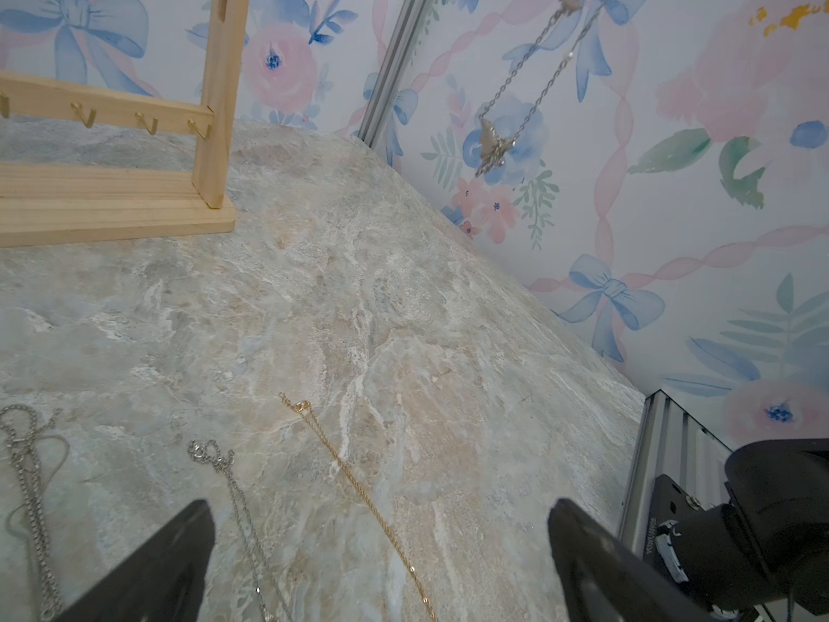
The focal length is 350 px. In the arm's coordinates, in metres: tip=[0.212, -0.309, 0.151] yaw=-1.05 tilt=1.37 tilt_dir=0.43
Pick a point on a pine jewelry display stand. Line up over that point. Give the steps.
Pine jewelry display stand: pixel (53, 199)
Spot straight below the gripper: below the picture
Error right in the picture ≈ -0.241 m
Error up in the picture ≈ 0.234 m
Picture right, in the arm's axes = (cos(yaw), sin(yaw)) = (cos(-1.05), sin(-1.05)) = (0.498, -0.867)
Picture up, in the arm's axes = (-sin(yaw), cos(yaw)) = (0.867, 0.498)
Move = error right × picture right + error up × picture up = -0.241 × (0.498, -0.867) + 0.234 × (0.867, 0.498) = (0.083, 0.325) m
Target = tip + move = (0.212, -0.309) + (0.083, 0.325) = (0.295, 0.016) m
Distance to move = √(0.083² + 0.325²) = 0.335 m
Lined up before moving (within 0.02 m)? 0.335 ≥ 0.02, so no
